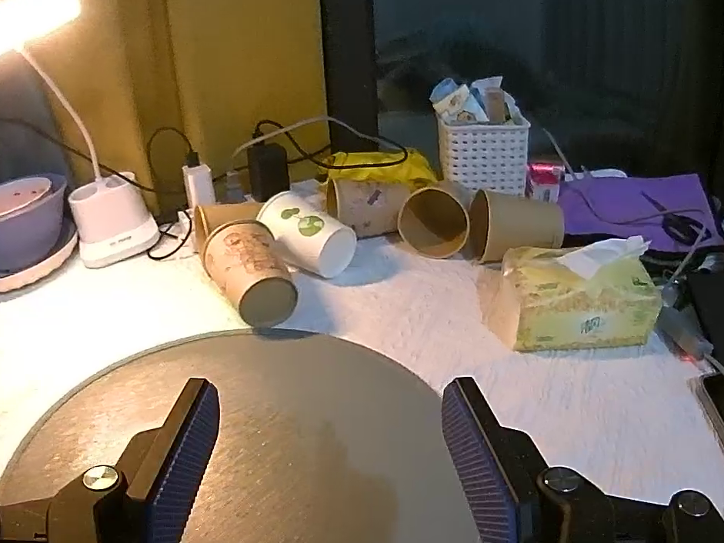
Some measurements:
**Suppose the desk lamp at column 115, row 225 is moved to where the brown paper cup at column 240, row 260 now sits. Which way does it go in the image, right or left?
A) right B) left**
A

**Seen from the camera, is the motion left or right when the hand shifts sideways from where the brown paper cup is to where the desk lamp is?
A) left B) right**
A

